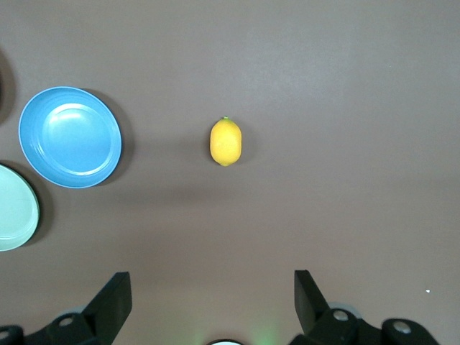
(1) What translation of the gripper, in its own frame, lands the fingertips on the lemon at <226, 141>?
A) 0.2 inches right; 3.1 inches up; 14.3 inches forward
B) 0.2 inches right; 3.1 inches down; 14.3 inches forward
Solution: A)
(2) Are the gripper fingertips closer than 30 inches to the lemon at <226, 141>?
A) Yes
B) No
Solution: A)
